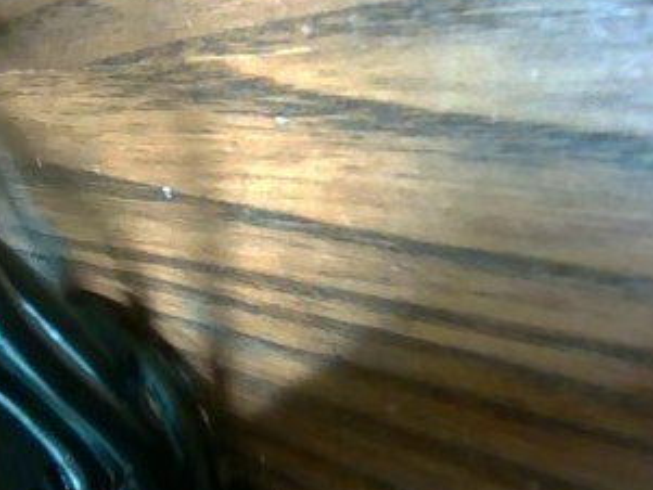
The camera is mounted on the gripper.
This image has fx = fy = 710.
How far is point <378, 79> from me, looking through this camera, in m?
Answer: about 0.060m
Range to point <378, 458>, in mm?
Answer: about 77mm
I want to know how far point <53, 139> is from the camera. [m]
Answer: about 0.087m
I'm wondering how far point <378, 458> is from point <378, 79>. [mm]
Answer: about 41mm
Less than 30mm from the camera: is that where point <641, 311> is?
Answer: no
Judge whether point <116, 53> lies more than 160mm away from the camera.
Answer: no
